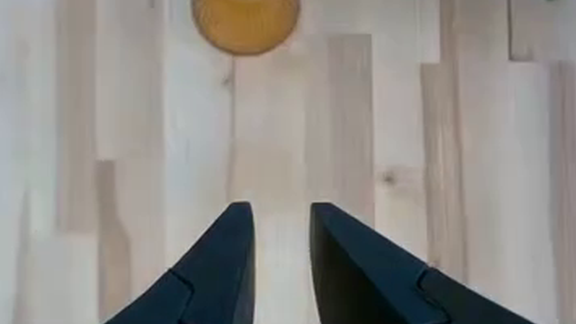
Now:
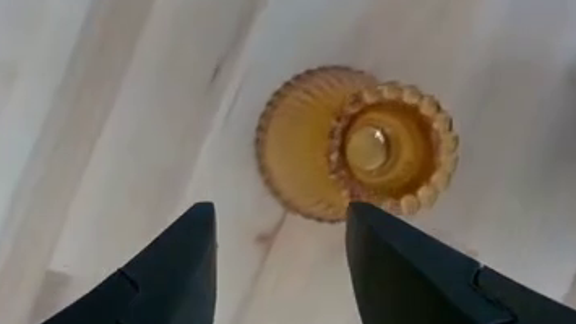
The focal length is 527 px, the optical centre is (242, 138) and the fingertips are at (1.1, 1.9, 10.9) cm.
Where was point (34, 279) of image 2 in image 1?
[91, 172]
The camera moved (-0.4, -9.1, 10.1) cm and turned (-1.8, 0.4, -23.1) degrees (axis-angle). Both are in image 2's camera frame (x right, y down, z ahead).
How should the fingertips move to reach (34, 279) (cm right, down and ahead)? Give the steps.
Same point in image 1: (91, 172)
Lens distortion: small
Corrected for the turn = (91, 172) rotated by (1.8, -0.4, 23.1) degrees = (89, 93)
Parallax in y = 93 - 279 = -186 px
Pixels from centre = 93 - 138 = -45 px
Depth = (focal length · move down - pixels from centre · move ahead) / parallax = (527 · (-9.1) - (-45) · 10.1) / (-186) = (-4795.7 - (-454.5)) / (-186) = -4341.2 / (-186) = 23.3 cm
Right of the camera = (x - centre x) · depth / focal length = (34 - 242) · 23.3 / 527 = -9.2 cm
Down from the camera = (y - centre y) · depth / focal length = (279 - 138) · 23.3 / 527 = 6.2 cm
From the fingertips = (right, down, depth) - fingertips = (-9.2, 6.2, 23.3) - (1.1, 1.9, 10.9) = (-10.3, 4.3, 12.4) cm
If I closed now, would that point be between the fingertips? no
